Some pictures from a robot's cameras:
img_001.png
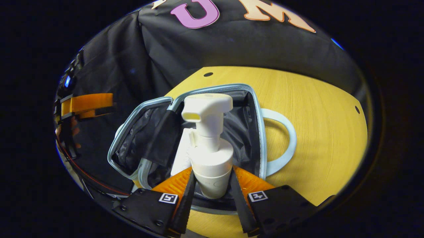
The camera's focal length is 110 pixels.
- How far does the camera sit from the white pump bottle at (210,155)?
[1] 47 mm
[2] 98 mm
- [2] 98 mm
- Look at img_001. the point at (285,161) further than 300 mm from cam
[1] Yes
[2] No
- [2] No
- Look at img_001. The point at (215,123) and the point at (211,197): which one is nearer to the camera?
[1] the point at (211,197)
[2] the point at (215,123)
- [2] the point at (215,123)
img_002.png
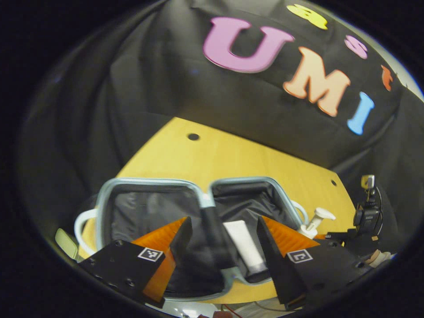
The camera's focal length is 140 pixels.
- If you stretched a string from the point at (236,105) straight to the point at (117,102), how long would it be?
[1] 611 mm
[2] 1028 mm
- [1] 611 mm
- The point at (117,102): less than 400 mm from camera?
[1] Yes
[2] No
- [2] No
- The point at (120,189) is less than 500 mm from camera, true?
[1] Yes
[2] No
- [1] Yes
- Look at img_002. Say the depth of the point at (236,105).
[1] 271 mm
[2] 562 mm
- [2] 562 mm
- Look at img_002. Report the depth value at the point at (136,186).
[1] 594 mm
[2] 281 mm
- [2] 281 mm
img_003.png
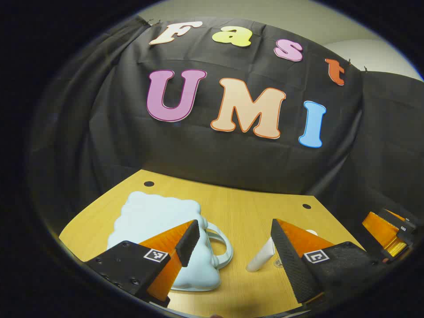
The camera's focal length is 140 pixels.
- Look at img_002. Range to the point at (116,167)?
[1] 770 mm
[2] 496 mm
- [1] 770 mm
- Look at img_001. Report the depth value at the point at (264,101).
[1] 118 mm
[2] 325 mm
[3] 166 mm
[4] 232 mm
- [2] 325 mm
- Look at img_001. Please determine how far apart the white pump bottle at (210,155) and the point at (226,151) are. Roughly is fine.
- 17 mm.
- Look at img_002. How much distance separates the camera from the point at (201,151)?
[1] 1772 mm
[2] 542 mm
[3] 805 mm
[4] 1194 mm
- [2] 542 mm
